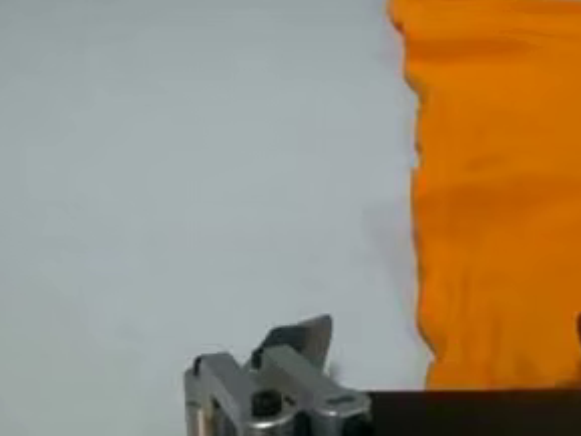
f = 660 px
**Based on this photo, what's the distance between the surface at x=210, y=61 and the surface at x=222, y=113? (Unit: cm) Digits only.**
7.6

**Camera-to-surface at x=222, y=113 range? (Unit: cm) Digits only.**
39.8

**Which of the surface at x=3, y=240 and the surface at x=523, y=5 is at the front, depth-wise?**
surface at x=3, y=240

